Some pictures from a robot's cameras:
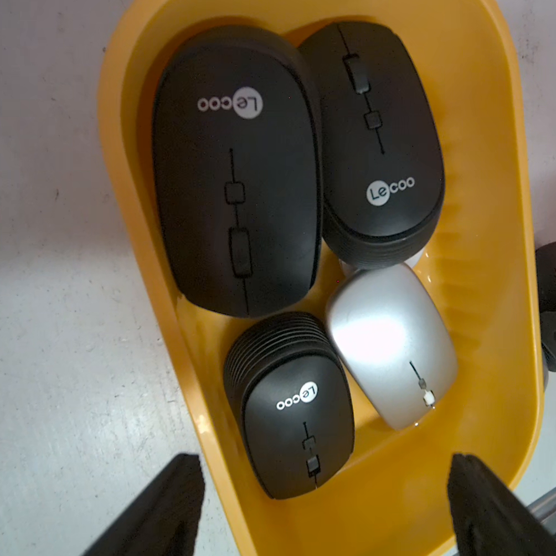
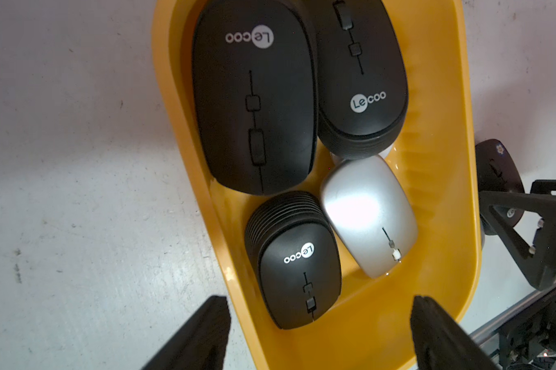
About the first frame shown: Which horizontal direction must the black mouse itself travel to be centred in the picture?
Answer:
left
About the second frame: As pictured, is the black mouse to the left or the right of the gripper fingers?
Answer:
right
